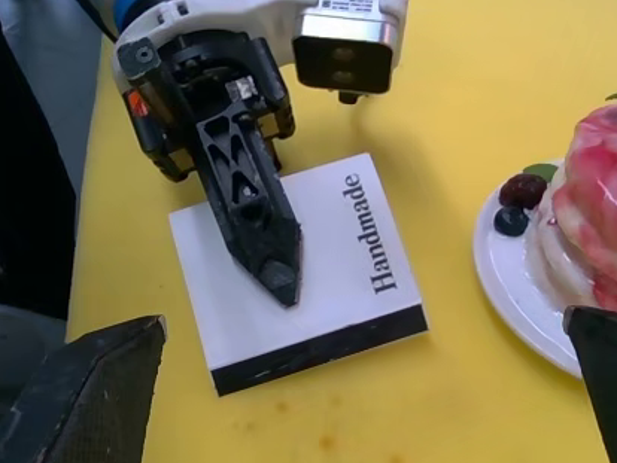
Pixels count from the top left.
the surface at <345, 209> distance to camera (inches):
9
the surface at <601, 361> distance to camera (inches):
4
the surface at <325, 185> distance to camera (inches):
9
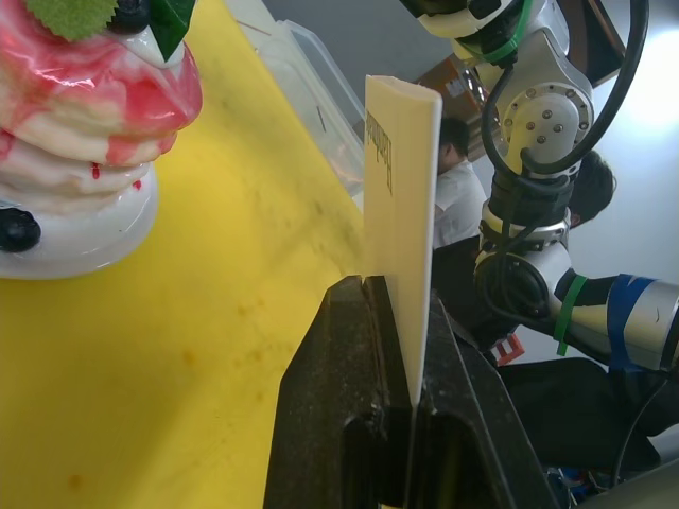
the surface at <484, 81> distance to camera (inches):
10
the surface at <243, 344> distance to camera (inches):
7
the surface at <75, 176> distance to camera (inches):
5
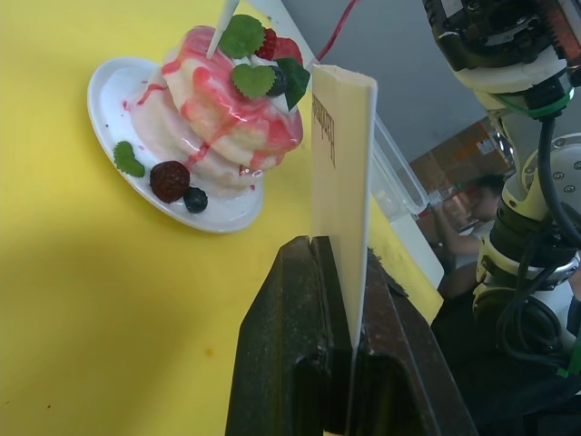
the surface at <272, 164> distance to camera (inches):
7
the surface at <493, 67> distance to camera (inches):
6
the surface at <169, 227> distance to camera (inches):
7
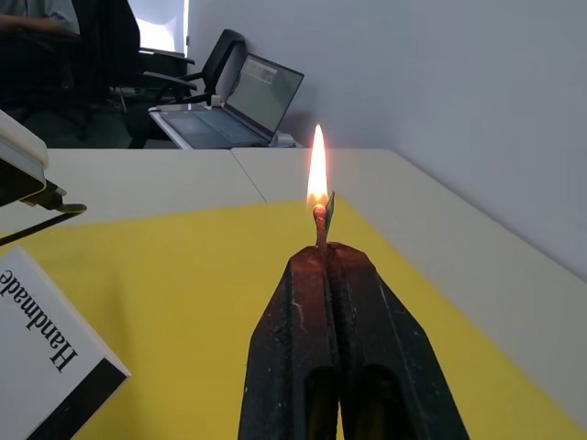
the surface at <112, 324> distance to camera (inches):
10
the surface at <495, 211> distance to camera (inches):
24
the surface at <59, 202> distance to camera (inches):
8
